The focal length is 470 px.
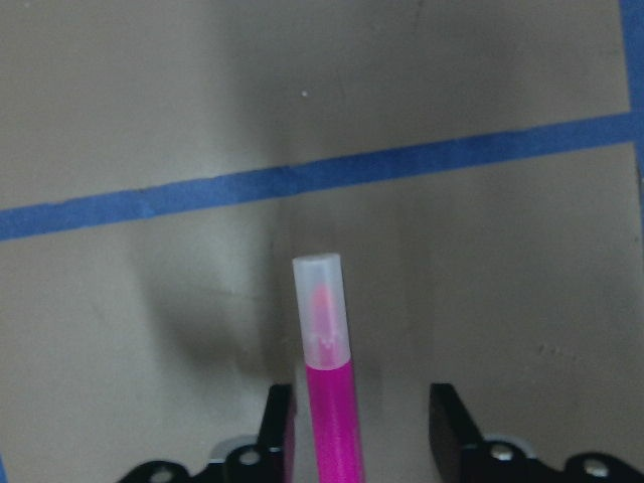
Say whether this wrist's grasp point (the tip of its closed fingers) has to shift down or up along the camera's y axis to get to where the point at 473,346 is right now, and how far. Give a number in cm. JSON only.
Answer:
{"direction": "up", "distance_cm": 2.1}

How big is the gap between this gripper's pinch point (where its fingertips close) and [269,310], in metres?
0.05

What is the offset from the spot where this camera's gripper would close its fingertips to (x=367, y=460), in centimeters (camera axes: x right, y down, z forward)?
(0.3, 2.2, 1.0)

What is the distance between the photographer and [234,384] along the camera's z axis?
0.539 ft

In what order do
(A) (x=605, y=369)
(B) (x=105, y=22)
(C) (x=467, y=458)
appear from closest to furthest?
(C) (x=467, y=458) → (B) (x=105, y=22) → (A) (x=605, y=369)

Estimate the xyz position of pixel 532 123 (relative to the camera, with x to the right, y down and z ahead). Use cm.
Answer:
(7.0, -4.1, 15.8)

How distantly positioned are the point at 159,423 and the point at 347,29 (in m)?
0.15

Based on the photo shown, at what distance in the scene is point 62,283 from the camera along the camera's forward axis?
15.7cm

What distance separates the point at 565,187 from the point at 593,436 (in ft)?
0.31

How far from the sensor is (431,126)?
15.6cm

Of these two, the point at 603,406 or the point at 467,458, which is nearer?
the point at 467,458

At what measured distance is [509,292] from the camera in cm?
16.5

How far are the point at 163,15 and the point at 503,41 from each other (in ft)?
0.36

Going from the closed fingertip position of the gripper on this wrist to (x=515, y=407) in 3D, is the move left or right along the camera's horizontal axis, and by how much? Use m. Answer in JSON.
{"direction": "right", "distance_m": 0.057}

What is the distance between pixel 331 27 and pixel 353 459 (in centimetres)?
14.3

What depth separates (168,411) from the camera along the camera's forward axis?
0.16 metres

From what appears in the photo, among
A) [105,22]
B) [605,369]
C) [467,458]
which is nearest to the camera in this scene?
[467,458]

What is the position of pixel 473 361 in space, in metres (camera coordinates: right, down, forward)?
(0.053, 0.042, 0.167)

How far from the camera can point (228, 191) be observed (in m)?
0.16

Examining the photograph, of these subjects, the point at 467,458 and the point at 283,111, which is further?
the point at 283,111

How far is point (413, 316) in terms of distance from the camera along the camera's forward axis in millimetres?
164

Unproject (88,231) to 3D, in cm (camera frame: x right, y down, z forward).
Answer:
(-7.9, -0.4, 15.6)

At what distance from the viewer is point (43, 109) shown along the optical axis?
0.15 metres

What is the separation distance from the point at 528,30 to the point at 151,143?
130 millimetres

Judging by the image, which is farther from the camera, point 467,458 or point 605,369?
point 605,369

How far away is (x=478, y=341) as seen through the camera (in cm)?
16.6

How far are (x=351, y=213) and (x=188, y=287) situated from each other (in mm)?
61
